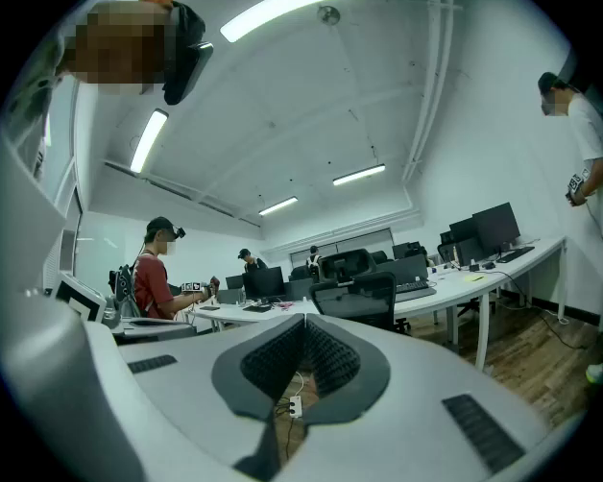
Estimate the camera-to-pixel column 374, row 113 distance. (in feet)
Around 6.6 feet.
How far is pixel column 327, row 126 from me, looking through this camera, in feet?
7.6 feet.
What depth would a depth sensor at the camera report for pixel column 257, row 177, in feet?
Approximately 11.3 feet.
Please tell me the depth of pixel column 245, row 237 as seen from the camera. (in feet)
16.5 feet, roughly.
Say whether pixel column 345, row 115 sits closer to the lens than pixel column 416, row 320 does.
no
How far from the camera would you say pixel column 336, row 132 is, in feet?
Maybe 8.1 feet.
